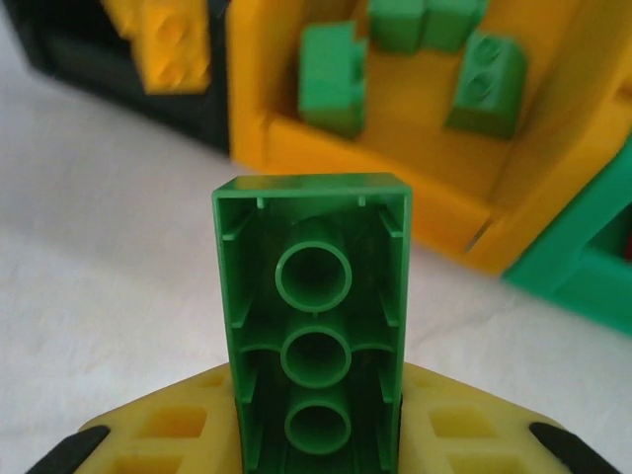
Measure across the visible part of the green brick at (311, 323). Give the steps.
True size ≈ 3.2 cm
Edges: (225, 323), (404, 323)
Size in pixels = 404 - 225 = 179 px
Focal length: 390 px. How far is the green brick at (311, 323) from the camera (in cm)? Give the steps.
Distance = focal length × true size / size in pixels = 390 × 3.2 / 179 = 7.0 cm
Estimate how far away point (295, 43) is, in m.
0.155
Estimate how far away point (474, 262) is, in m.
0.149
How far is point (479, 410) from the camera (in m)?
0.069
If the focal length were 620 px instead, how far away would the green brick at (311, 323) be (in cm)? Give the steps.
Distance = focal length × true size / size in pixels = 620 × 3.2 / 179 = 11.1 cm
